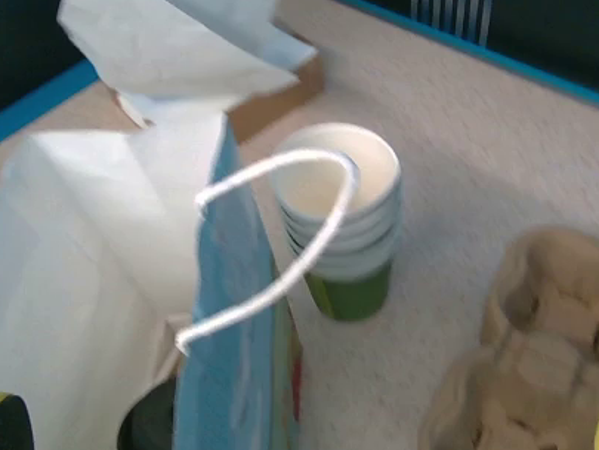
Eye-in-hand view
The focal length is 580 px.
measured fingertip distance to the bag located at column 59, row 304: 0.29 meters
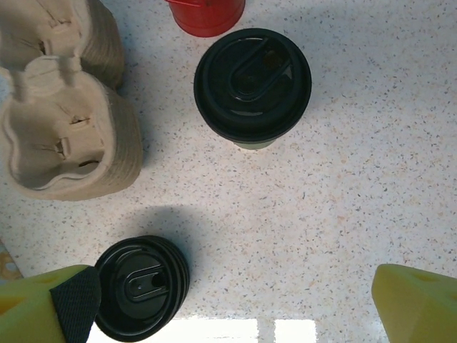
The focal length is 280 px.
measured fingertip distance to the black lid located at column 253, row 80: 0.15 meters
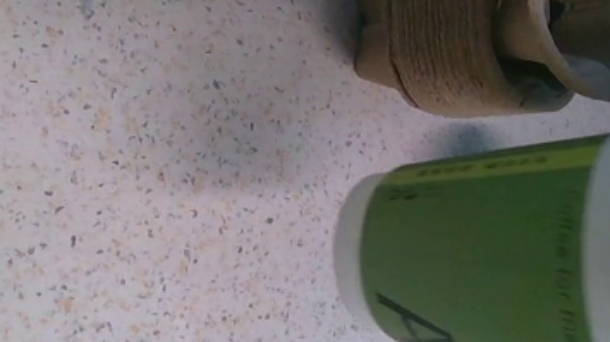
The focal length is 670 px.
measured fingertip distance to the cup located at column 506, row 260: 0.11 meters
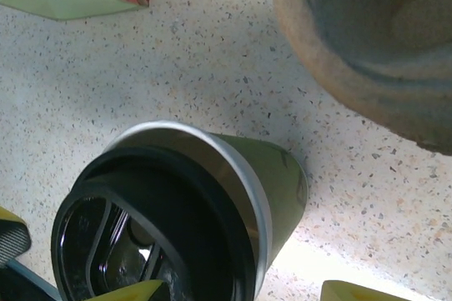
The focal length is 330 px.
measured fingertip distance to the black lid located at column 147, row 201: 0.04 meters
